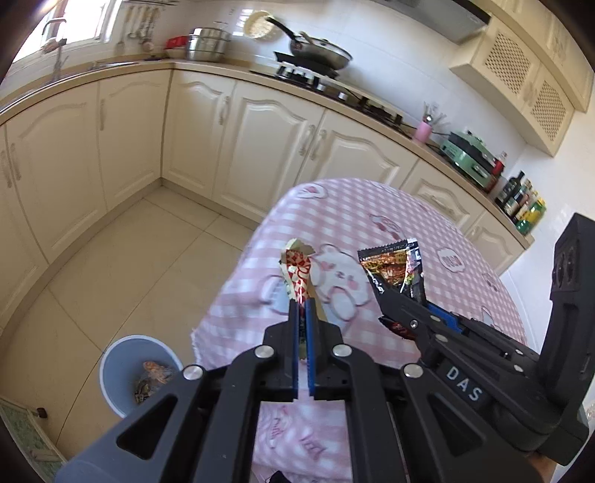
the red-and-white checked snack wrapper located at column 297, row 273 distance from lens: 14.2 centimeters
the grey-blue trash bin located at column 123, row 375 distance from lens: 45.5 centimeters
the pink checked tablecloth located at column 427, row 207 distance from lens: 48.3 centimeters
